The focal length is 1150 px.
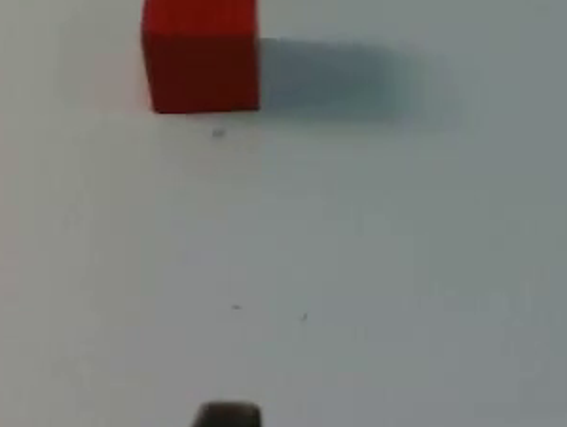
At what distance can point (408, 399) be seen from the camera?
0.436 meters

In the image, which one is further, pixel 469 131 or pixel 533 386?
pixel 469 131

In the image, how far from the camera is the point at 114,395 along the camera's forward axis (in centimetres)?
44.3

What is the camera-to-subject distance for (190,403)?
1.440ft

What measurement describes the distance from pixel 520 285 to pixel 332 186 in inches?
3.64

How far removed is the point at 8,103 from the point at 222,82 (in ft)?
0.343

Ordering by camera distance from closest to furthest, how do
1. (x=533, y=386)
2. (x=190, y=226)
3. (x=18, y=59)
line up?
(x=533, y=386) → (x=190, y=226) → (x=18, y=59)

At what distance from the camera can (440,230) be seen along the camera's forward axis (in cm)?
48.6

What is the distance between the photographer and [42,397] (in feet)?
1.454

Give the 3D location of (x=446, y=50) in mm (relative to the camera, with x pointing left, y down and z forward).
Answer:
(-79, -79, 555)

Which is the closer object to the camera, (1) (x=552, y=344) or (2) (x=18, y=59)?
(1) (x=552, y=344)

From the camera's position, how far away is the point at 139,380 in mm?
446

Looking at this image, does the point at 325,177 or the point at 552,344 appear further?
the point at 325,177

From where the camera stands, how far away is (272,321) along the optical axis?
461 millimetres

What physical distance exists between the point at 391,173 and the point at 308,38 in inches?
3.77

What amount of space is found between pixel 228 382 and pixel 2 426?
0.085 m

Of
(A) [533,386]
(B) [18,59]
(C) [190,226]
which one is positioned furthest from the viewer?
(B) [18,59]

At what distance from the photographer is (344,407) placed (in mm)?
436

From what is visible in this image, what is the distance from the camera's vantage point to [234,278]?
475 mm

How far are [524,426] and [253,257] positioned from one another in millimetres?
129

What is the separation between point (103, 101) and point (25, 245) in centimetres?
8.7

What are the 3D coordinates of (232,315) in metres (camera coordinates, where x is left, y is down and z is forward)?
(0.020, 0.041, 0.463)

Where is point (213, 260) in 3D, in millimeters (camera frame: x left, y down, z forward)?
(29, 20, 481)
